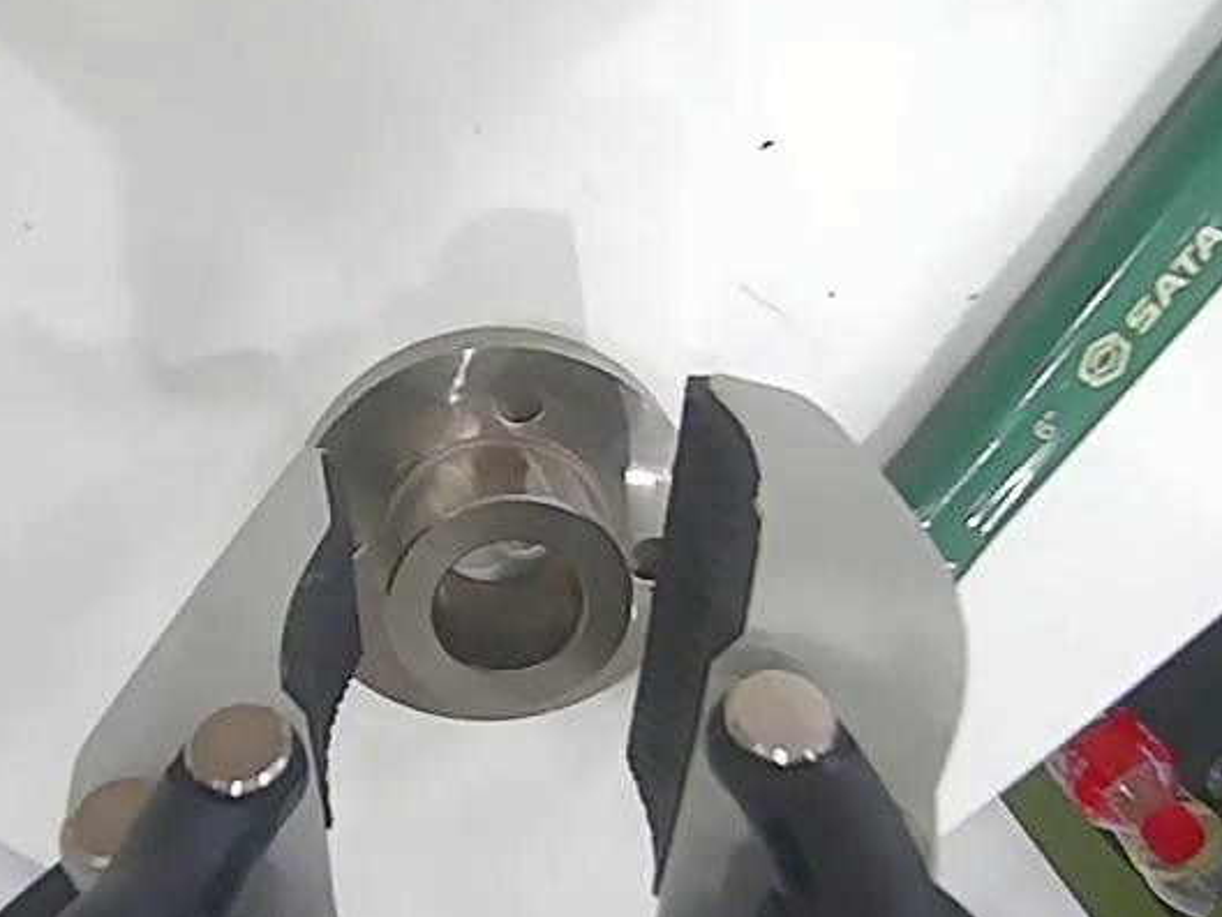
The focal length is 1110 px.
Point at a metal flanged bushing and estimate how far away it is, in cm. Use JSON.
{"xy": [507, 467], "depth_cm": 12.1}
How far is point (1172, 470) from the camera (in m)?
0.163
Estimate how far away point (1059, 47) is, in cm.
13.7
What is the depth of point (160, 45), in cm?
12.9
